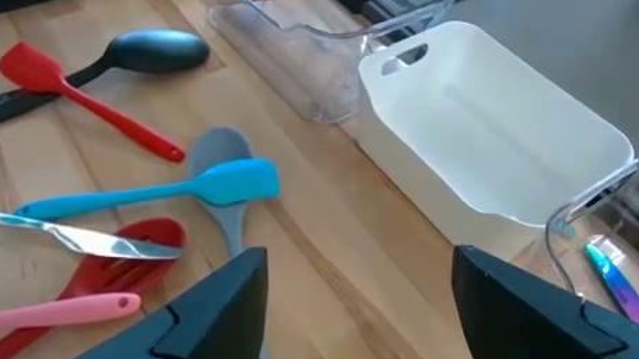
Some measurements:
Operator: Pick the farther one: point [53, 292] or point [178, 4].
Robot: Point [178, 4].
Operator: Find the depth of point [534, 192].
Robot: Approximately 40.2 centimetres.
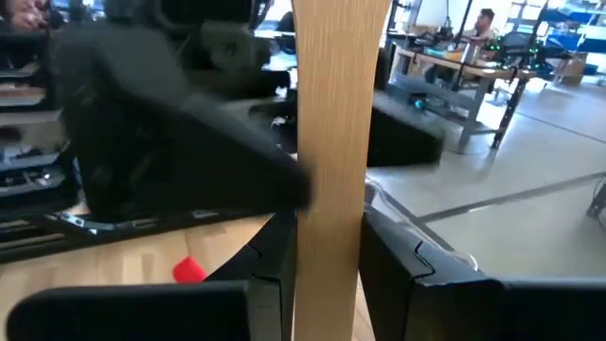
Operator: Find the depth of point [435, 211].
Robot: Approximately 219.9 centimetres.
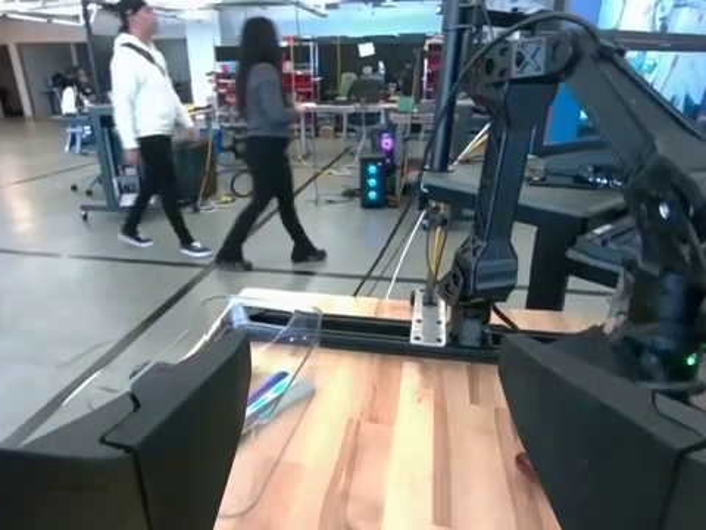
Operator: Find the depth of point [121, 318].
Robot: Approximately 251.2 centimetres.
